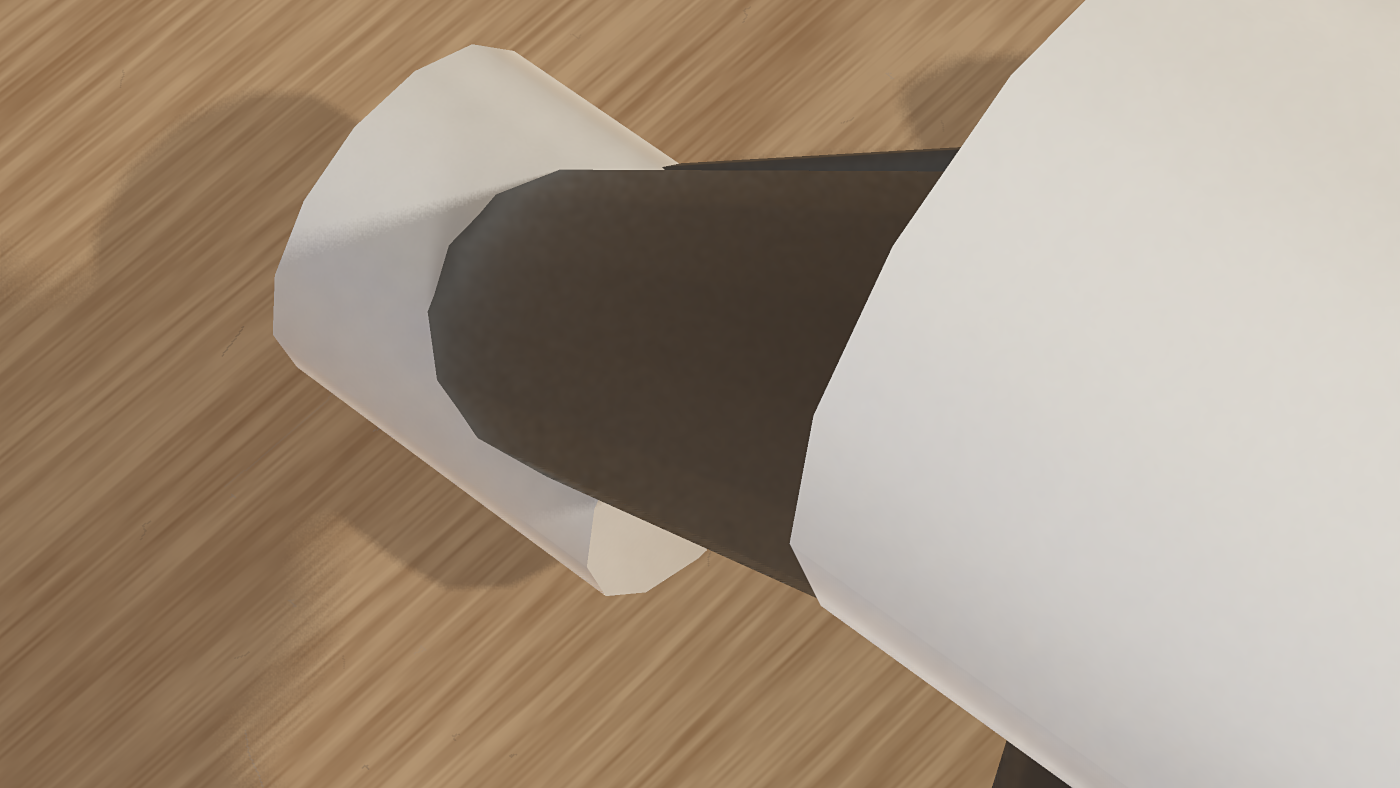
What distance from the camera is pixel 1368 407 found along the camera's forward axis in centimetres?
25.6

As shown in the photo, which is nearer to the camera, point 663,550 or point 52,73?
point 663,550

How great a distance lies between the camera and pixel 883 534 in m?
0.277

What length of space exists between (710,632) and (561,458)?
0.569 feet

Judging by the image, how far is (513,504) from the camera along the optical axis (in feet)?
2.030

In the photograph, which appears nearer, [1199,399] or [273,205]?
[1199,399]

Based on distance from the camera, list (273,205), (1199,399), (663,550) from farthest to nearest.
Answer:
(273,205)
(663,550)
(1199,399)

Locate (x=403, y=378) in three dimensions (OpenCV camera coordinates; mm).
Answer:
(-46, -2, 620)

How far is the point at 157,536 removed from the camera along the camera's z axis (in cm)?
71.3

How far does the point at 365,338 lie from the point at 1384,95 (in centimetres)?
36.8

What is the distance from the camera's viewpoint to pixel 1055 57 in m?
0.269

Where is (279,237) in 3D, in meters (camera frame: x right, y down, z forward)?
(-0.078, -0.029, 0.747)

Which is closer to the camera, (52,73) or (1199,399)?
(1199,399)

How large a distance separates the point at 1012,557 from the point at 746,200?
0.599 feet

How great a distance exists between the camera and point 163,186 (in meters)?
0.754

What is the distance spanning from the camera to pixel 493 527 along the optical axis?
28.02 inches

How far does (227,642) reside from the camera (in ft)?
2.301

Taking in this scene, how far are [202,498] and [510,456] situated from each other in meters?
0.122

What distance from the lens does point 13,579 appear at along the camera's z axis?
71.0cm

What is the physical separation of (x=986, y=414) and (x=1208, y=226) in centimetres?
1.9

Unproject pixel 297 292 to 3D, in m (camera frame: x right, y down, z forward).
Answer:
(-0.063, -0.016, 0.627)

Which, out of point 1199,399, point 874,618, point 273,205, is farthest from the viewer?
point 273,205

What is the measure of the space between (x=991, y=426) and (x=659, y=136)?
49.2cm
